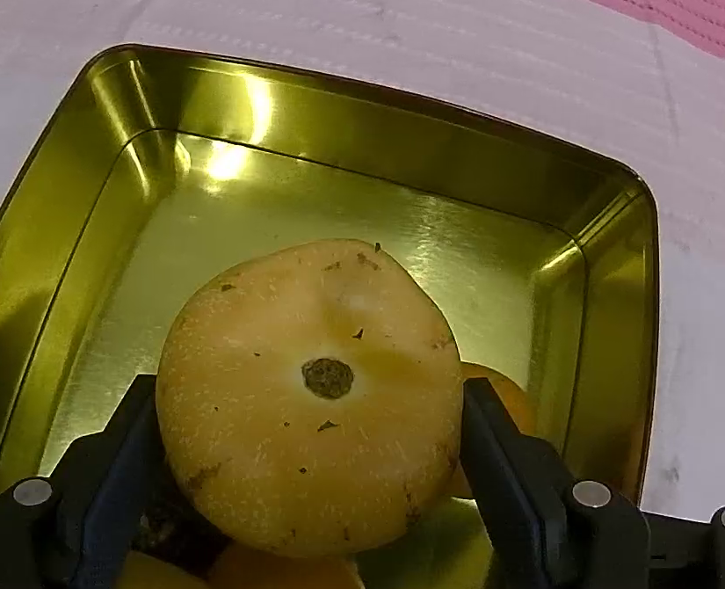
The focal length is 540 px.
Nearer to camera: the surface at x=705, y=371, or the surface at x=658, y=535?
the surface at x=658, y=535
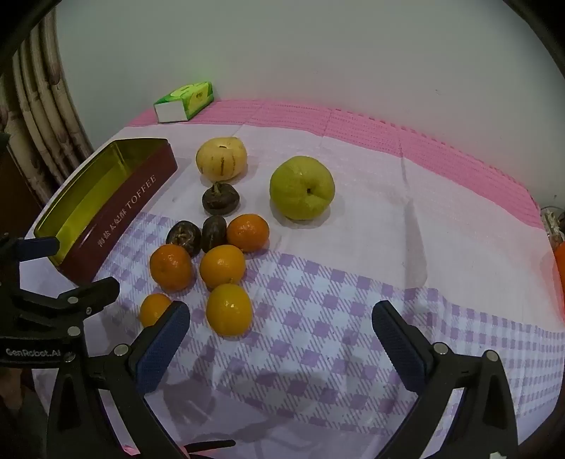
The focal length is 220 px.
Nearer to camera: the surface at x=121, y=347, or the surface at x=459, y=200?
the surface at x=121, y=347
